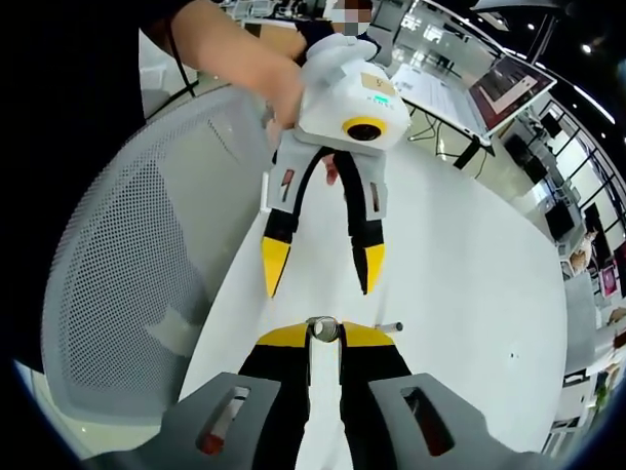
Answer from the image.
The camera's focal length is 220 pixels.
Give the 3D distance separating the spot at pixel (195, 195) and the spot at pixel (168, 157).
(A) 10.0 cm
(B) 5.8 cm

(B) 5.8 cm

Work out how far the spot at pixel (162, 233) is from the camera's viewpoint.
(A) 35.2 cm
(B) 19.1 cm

(B) 19.1 cm

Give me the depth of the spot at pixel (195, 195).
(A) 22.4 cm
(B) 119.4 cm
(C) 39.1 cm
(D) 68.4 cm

(A) 22.4 cm

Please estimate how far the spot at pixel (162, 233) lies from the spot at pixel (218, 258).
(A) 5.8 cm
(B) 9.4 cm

(B) 9.4 cm

